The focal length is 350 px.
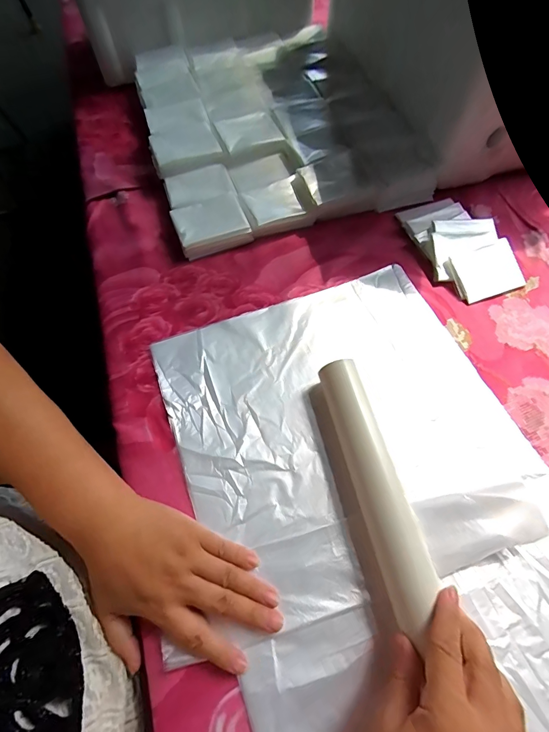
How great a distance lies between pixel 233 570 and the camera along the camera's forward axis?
0.272 m

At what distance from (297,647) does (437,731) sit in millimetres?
103

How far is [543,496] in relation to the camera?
0.306m

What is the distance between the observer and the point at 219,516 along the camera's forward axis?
30.4 cm

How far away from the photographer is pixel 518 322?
394mm

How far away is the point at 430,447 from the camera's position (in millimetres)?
329

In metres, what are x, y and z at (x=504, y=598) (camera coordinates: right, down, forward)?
(0.179, 0.181, 0.275)

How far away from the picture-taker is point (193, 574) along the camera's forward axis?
0.264m

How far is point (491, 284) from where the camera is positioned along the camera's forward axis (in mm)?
411

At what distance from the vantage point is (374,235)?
0.452m

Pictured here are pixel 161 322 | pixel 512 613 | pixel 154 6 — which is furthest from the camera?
pixel 154 6

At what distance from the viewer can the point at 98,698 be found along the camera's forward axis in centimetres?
24.4

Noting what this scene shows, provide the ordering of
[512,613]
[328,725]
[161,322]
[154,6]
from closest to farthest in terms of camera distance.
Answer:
[328,725]
[512,613]
[161,322]
[154,6]

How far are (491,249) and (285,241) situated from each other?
0.245m

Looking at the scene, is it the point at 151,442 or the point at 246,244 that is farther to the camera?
the point at 246,244

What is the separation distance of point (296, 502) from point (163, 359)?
0.194 meters

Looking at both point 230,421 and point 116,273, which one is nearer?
point 230,421

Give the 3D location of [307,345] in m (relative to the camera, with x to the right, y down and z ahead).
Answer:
(0.036, -0.023, 0.382)

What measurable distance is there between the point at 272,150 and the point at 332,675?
558 millimetres

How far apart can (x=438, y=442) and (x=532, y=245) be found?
29.8 cm

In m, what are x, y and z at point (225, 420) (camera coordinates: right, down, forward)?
(-0.048, 0.053, 0.344)

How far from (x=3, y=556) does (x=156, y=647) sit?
13.0 cm

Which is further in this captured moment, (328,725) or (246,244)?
(246,244)
